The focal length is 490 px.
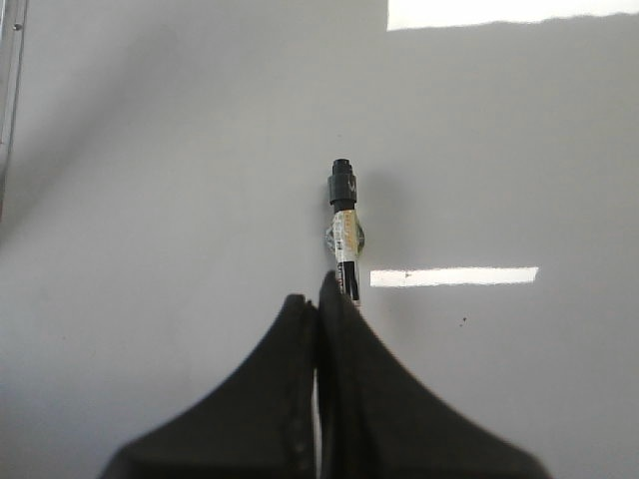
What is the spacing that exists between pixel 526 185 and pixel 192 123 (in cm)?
27.5

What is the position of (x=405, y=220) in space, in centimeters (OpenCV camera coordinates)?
(6.8, 0.2, 38.6)

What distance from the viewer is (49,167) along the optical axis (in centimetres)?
40.3

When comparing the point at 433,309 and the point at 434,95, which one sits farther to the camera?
the point at 434,95

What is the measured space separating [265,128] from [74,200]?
0.537 feet

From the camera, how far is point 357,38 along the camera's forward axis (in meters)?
0.42

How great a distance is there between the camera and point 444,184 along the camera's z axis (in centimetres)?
39.1

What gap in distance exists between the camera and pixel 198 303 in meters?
0.38

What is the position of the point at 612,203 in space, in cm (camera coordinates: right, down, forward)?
(22.6, -1.1, 38.2)

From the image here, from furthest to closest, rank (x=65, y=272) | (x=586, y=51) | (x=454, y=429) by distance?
1. (x=586, y=51)
2. (x=65, y=272)
3. (x=454, y=429)

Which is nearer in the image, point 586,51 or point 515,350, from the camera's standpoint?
point 515,350

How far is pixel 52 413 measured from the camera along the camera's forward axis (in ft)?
1.19

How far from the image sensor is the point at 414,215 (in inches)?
15.22

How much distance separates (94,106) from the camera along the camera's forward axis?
1.357 feet

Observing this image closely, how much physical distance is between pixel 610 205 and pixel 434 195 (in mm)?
134

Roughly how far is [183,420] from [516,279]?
35.2 centimetres

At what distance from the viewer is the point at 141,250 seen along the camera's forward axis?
387 mm

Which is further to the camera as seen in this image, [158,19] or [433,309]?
[158,19]

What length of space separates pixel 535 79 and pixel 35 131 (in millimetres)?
416

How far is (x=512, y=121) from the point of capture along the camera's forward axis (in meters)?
0.40

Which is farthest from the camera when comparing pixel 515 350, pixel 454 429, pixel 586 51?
pixel 586 51

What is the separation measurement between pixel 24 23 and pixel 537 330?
493mm

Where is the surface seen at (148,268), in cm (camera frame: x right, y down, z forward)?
(-13.4, 4.0, 38.3)
